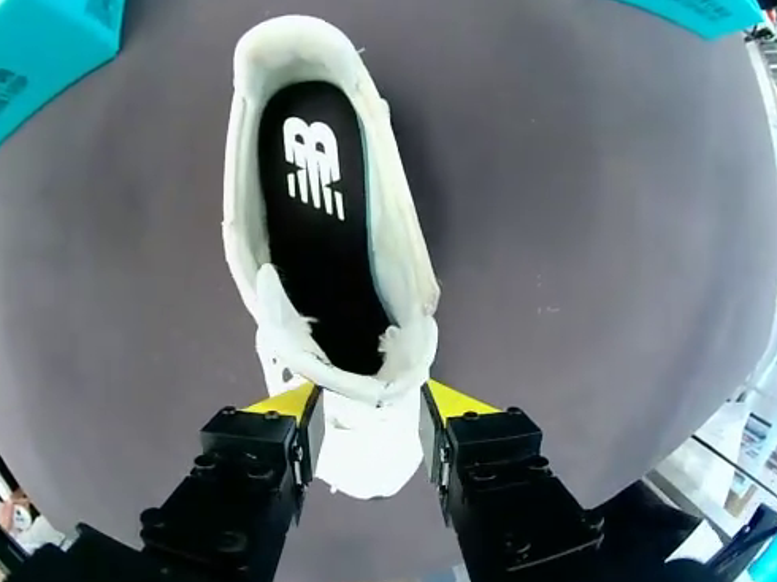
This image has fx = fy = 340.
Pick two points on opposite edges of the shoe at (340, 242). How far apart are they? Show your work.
True size ≈ 7.6 cm
Endpoints: (232, 274), (418, 221)
Size in pixels = sqrt((418 - 232)^2 + (274 - 221)^2) = 193 px
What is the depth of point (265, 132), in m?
0.165
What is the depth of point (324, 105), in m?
0.165
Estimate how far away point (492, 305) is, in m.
0.237
